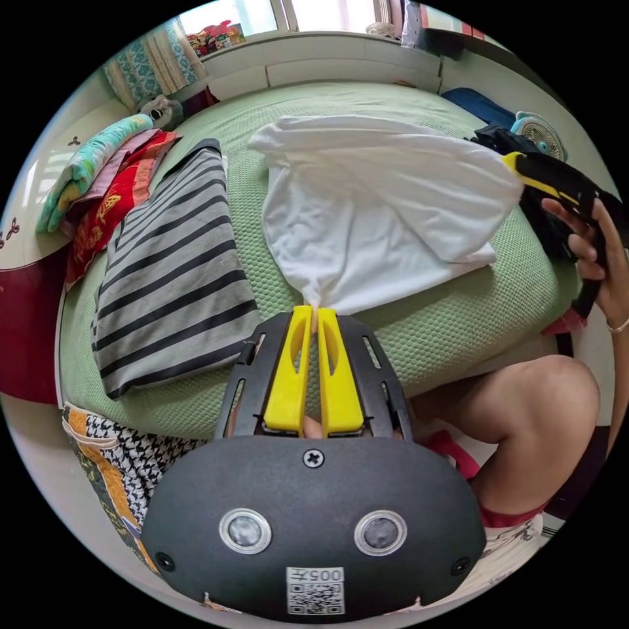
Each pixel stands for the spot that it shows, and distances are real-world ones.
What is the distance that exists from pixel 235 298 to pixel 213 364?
82 millimetres

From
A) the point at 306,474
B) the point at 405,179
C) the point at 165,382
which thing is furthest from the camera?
the point at 405,179

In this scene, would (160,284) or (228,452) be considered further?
(160,284)

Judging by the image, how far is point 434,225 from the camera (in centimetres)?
20.9

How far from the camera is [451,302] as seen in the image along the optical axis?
20.5 cm

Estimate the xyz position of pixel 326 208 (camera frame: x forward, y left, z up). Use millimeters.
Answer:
(228, -14, 152)

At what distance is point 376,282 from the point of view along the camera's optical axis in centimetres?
21.5

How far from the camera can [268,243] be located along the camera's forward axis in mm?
231

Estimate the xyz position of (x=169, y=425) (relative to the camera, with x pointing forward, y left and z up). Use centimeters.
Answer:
(21.1, 24.3, -17.6)

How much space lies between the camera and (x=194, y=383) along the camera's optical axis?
0.685ft

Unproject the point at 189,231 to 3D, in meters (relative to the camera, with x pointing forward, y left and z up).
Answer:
(0.198, 0.174, 0.119)

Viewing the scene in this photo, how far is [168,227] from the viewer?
0.195m

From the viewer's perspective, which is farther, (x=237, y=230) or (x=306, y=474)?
(x=237, y=230)

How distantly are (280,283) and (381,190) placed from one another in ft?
0.671

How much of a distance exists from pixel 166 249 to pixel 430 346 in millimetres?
378

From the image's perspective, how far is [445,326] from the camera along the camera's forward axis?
0.202 meters

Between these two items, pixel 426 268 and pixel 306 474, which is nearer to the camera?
pixel 306 474

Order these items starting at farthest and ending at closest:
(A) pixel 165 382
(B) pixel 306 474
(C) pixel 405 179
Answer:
(C) pixel 405 179
(A) pixel 165 382
(B) pixel 306 474

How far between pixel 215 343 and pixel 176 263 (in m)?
0.122

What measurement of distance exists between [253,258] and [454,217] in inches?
11.59

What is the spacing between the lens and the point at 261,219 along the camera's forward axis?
23.7cm

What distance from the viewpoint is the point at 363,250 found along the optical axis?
21.9 cm

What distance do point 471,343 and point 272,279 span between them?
28.5cm
